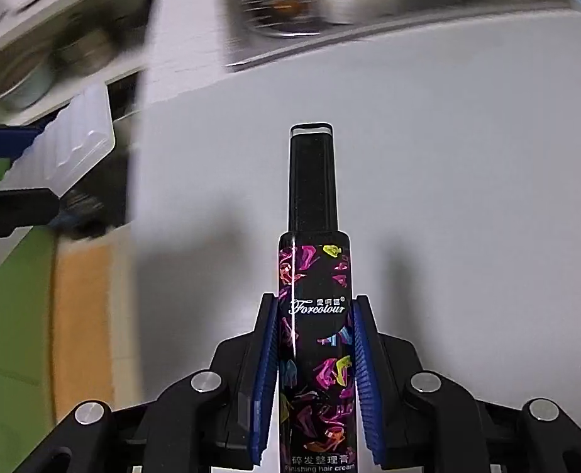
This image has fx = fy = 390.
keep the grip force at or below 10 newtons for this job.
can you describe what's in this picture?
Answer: a gripper with blue-lined fingers holds a black forcolour finishing hair cream tube with a colorful pattern over a pale counter, with part of a metal sink blurred in the background.
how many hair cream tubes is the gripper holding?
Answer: it's holding one hair cream tube.
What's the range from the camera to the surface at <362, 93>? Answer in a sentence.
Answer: From the viewpoint of this photo, the surface at <362, 93> is 27.8 centimetres away.
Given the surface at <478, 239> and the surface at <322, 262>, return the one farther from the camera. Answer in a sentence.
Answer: Between the surface at <478, 239> and the surface at <322, 262>, the object deeper in the scene is the surface at <478, 239>.
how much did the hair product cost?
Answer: i can't tell the price from this photo.
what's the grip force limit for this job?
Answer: 10 newtons
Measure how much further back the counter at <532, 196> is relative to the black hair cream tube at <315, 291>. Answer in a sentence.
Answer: The extra depth of the counter at <532, 196> over the black hair cream tube at <315, 291> is 9.9 centimetres.
